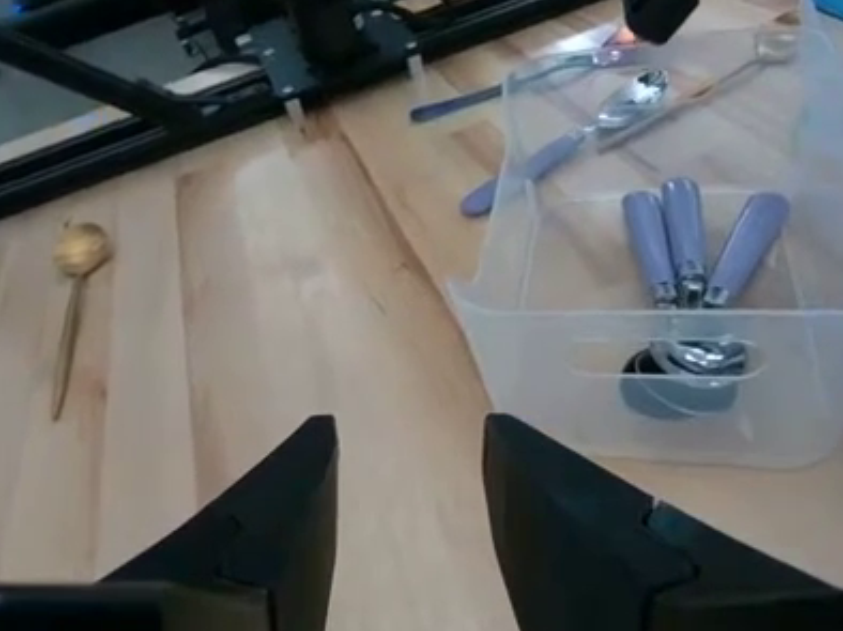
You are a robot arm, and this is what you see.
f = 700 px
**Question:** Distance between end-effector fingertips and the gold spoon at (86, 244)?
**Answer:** 0.418 m

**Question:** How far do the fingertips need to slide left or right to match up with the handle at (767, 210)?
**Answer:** right by 0.187 m

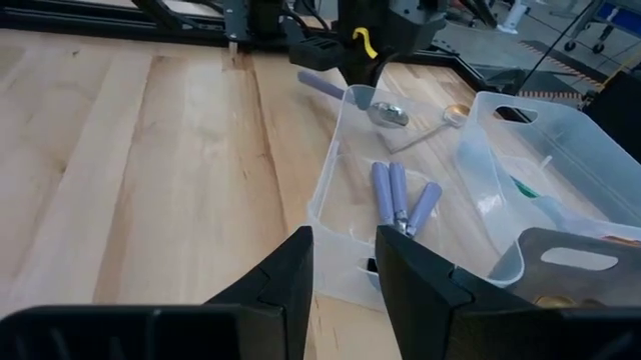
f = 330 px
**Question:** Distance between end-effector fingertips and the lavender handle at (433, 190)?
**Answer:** 0.261 m

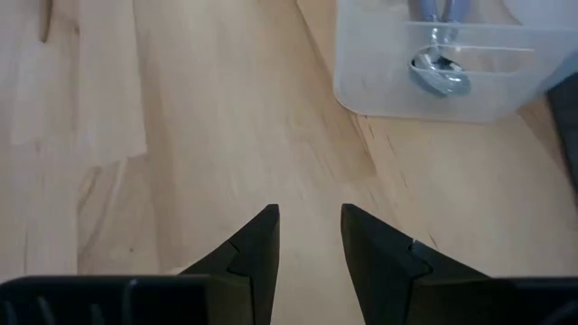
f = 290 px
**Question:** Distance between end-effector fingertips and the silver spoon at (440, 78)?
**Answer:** 0.133 m

